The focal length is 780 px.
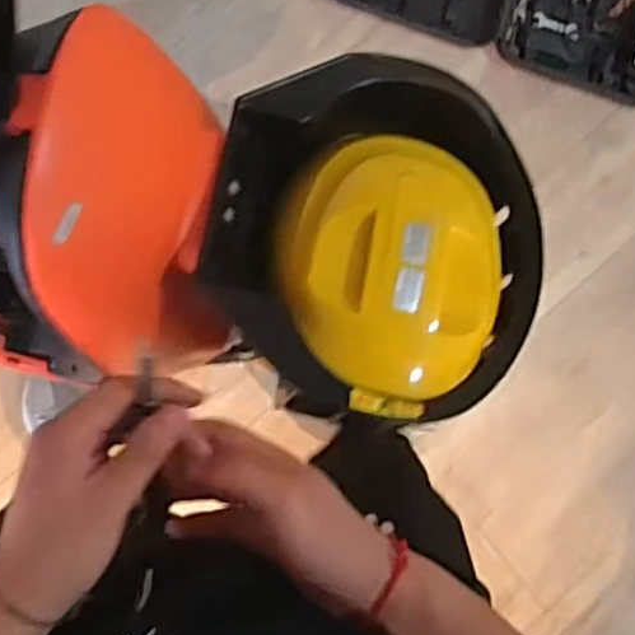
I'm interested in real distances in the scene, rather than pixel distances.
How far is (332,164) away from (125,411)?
33.2 cm

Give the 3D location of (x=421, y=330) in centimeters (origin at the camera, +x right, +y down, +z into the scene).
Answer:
(7.8, 0.8, 62.4)

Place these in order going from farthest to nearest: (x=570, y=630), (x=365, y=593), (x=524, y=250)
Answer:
(x=570, y=630) > (x=524, y=250) > (x=365, y=593)

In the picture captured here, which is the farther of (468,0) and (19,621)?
(468,0)

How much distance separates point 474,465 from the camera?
1.477m

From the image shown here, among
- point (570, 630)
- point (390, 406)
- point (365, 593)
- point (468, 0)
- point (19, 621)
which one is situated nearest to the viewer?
point (19, 621)

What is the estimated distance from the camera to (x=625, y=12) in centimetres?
144.4

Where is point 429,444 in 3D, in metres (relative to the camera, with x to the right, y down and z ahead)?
(0.184, 0.211, 1.414)

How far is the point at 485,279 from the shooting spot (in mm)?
652

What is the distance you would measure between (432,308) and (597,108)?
1032 millimetres

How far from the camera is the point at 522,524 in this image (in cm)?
152.6

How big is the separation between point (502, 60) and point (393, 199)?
0.920 metres

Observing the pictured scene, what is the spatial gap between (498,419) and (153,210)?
1037mm

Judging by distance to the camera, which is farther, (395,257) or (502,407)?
(502,407)

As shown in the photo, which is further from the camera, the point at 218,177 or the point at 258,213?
the point at 258,213

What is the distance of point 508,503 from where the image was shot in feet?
4.976

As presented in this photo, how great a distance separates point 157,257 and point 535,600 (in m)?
1.183

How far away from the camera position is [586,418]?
1.562 metres

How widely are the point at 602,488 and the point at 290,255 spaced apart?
114.1 centimetres

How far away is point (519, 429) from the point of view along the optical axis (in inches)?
59.80

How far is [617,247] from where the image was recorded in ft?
5.028

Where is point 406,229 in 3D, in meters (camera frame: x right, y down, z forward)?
(0.067, -0.069, 0.616)

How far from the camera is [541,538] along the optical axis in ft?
5.059
